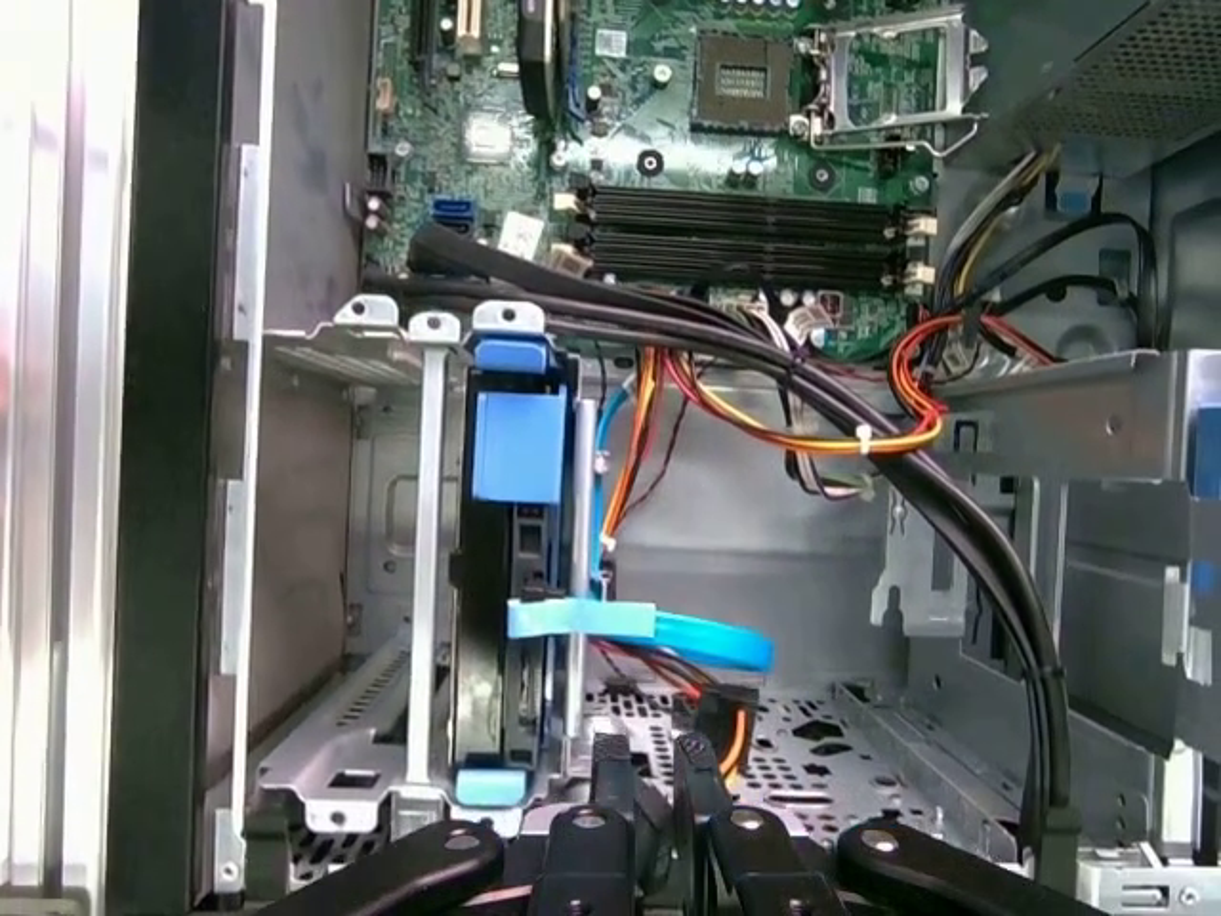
**Question:** More than 8.6 centimeters wide: is that true of the processor chip at (739, 71)? (Y/N)
**Answer:** N

**Question:** Distance from the motherboard at (620, 142) to the processor chip at (739, 71) in cm? Roughly is fine.
**Answer:** ~6 centimeters

**Question:** How far is the glossy green circuit board from me, looking through this camera in cm? Roughly is fine.
**Answer:** ~32 centimeters

